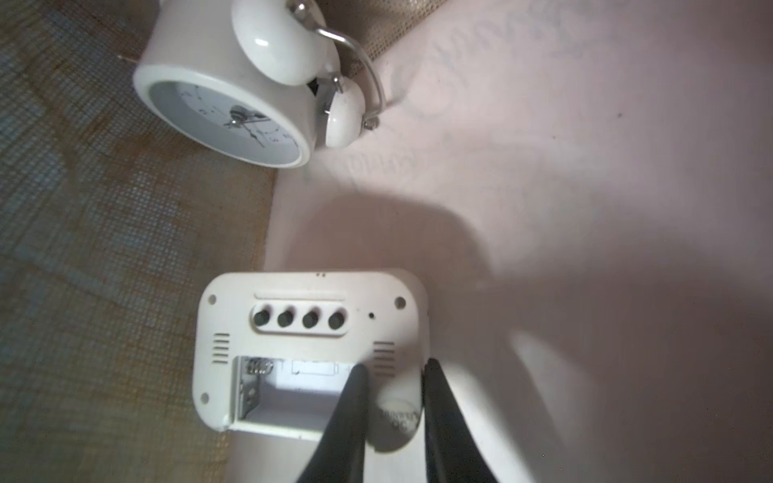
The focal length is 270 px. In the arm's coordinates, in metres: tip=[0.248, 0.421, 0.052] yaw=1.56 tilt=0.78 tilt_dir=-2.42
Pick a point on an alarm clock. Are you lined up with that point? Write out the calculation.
Alarm clock: at (237, 74)
Going straight down, the gripper lands at: (399, 393)
Error right in the image: about -0.039 m
Error up in the image: about 0.100 m
Image right, in the arm's axes = (cos(yaw), sin(yaw)) = (cos(1.56), sin(1.56)) = (0.011, 1.000)
Image up, in the arm's axes = (-sin(yaw), cos(yaw)) = (-1.000, 0.011)
Move = error right * image right + error up * image up = -0.039 * (0.011, 1.000) + 0.100 * (-1.000, 0.011) = (-0.100, -0.038) m
Goal = tip + move = (0.248, 0.421) + (-0.100, -0.038) = (0.148, 0.383) m
Distance to move = sqrt((-0.100)^2 + (-0.038)^2) = 0.107 m
Lined up (within 0.02 m)? 0.107 >= 0.02, so no
